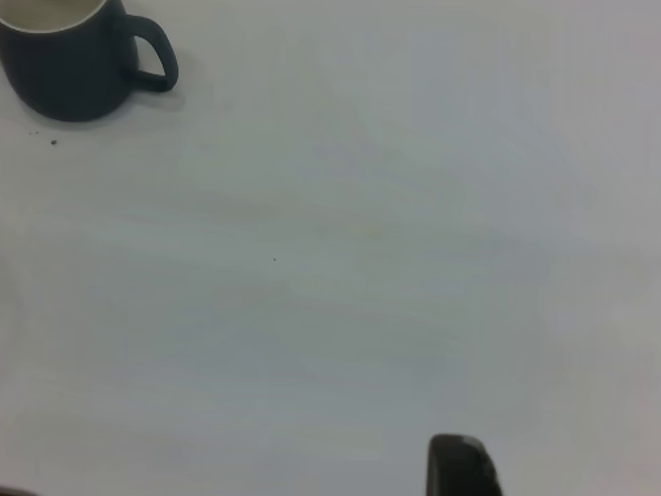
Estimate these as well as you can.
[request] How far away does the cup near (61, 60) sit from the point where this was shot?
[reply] Around 51.5 centimetres.
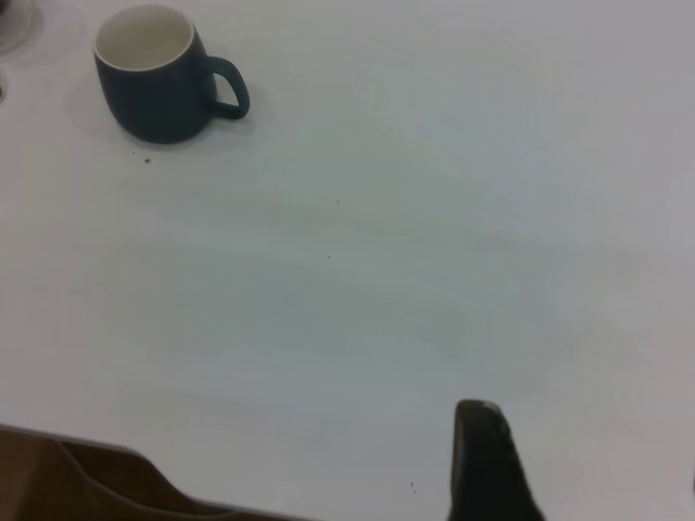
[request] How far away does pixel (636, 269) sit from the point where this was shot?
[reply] Around 52.0 centimetres.
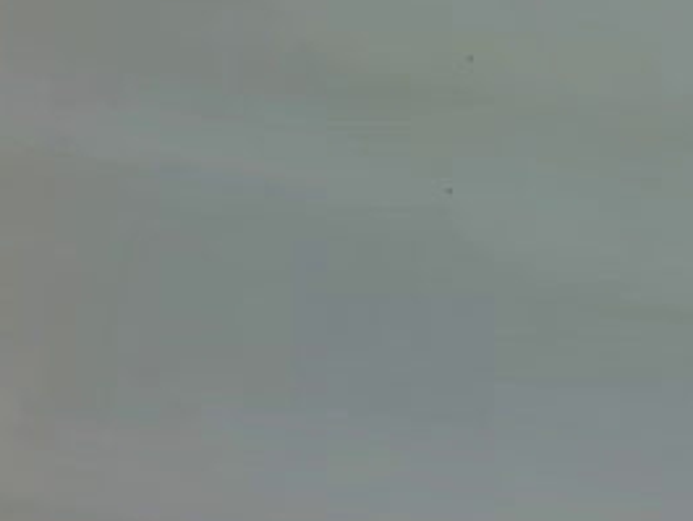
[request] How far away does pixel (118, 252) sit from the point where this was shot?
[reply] Around 52.8 centimetres.
